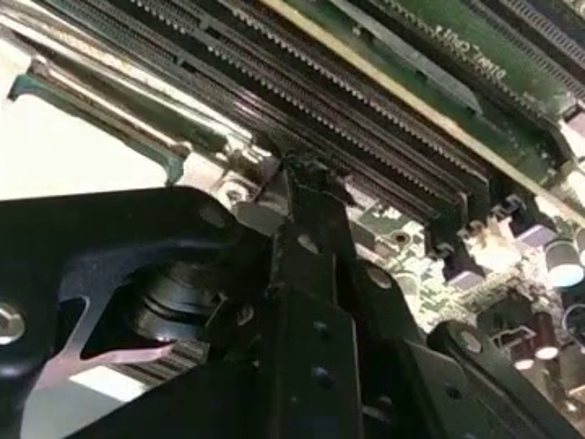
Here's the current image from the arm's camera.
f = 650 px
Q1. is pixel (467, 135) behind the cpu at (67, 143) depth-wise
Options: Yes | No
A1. No

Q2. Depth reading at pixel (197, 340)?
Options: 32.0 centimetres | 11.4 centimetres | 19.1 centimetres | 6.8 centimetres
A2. 11.4 centimetres

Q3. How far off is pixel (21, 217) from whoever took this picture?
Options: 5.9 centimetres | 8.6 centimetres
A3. 8.6 centimetres

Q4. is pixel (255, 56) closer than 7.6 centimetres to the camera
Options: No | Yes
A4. No

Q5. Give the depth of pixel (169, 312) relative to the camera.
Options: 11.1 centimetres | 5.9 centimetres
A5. 11.1 centimetres

